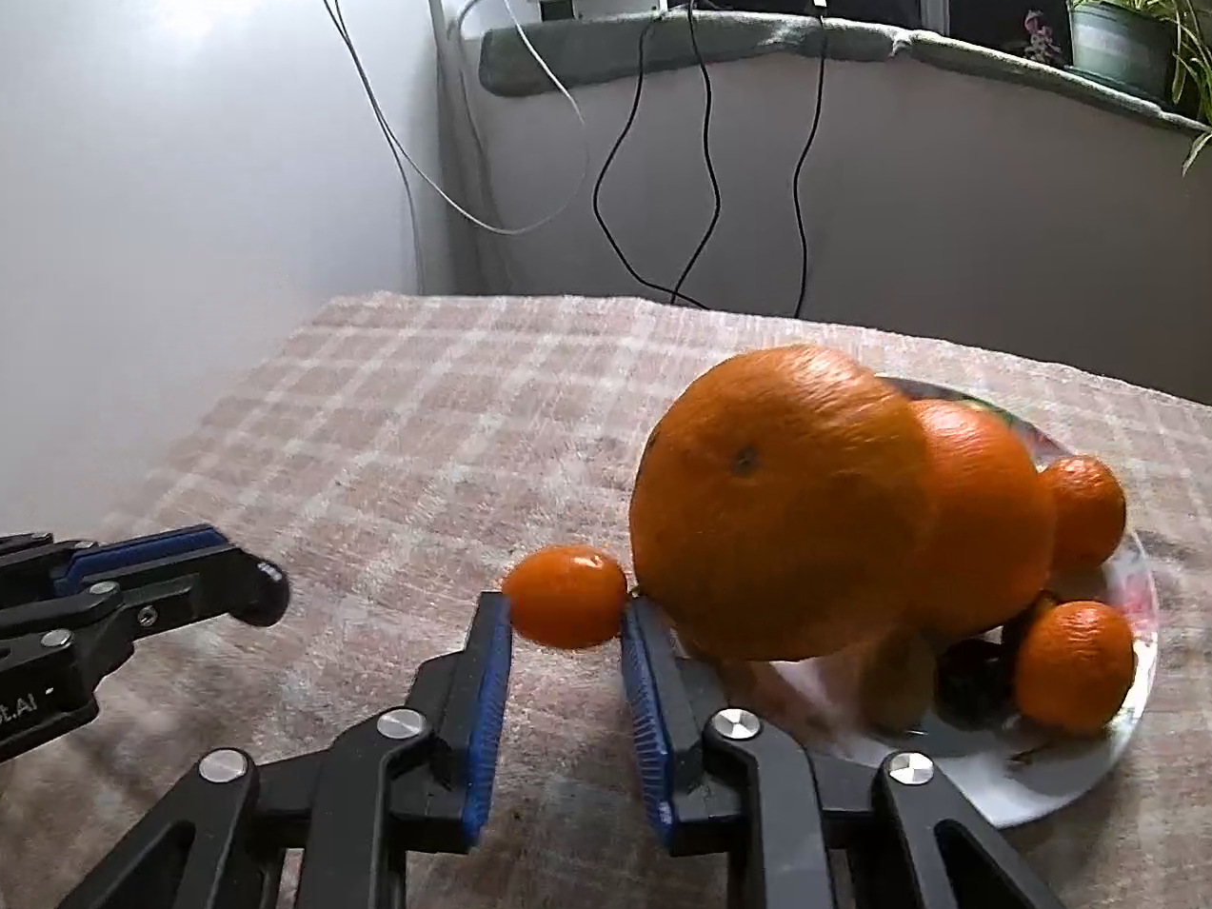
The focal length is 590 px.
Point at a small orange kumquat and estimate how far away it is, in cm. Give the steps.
Position in the image: (568, 599)
Edges: (509, 602), (627, 593)
Size in pixels = √((627 - 509)² + (602 - 593)²) = 118 px
Actual size ≈ 2.5 cm
Depth = focal length · actual size / size in pixels = 590 · 2.5 / 118 = 12.5 cm
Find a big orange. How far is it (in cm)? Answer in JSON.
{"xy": [776, 502], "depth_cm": 10.5}
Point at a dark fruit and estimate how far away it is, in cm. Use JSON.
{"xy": [976, 678], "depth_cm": 12.6}
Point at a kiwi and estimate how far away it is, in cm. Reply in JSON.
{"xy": [904, 682], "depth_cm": 12.8}
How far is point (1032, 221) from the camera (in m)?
0.406
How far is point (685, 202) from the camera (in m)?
0.531
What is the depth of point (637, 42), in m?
0.447
